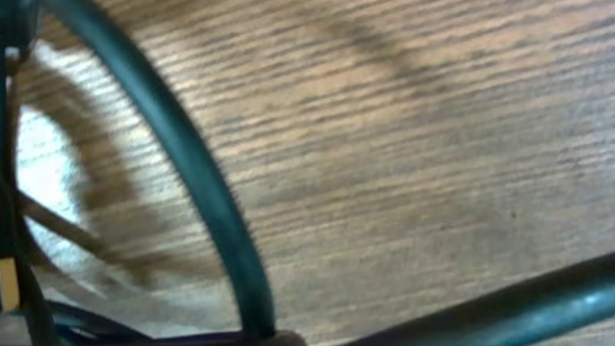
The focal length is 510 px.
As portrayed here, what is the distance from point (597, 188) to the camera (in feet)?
0.428

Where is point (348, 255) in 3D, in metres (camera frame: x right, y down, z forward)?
(0.010, 0.022, 0.135)

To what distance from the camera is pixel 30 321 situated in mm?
130

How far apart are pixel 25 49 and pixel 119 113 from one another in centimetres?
3.4

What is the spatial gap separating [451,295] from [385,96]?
0.054 metres

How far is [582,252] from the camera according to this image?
0.132 m

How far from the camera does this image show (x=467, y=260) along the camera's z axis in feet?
0.438

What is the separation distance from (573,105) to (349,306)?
0.241ft

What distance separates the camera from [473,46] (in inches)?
5.14

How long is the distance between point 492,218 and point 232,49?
79 mm

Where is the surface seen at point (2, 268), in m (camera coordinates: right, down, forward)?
(-0.083, 0.026, 0.128)

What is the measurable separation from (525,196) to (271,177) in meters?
0.063

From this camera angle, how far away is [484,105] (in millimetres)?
131

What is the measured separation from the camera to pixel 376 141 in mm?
133

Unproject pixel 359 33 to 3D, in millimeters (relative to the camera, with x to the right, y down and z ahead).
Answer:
(12, -35, 132)

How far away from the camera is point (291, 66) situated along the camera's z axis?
0.133 metres

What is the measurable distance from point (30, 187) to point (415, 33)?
4.50 inches

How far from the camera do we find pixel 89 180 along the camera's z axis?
13.9 centimetres
